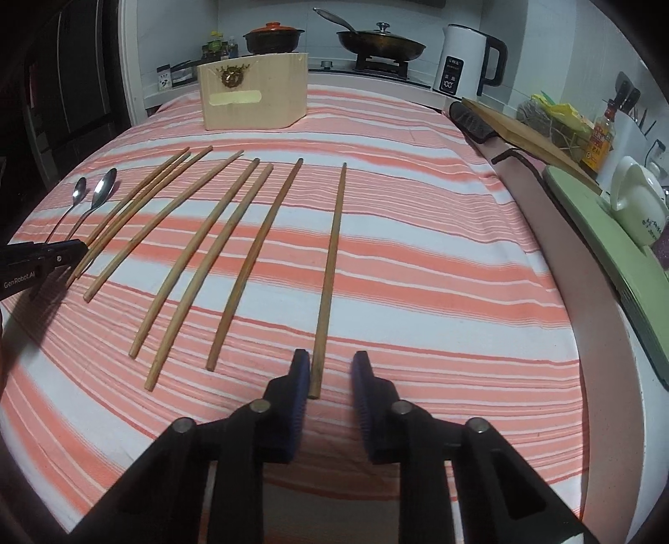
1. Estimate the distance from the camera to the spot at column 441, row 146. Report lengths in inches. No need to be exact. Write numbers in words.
twelve inches
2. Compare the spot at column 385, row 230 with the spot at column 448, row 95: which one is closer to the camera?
the spot at column 385, row 230
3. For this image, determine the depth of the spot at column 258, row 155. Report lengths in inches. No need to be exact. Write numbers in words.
ten inches
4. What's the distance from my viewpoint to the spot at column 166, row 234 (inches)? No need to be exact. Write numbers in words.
seven inches
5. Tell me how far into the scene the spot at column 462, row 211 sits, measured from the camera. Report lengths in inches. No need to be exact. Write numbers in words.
nine inches
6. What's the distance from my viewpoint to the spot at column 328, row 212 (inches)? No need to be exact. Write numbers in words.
eight inches
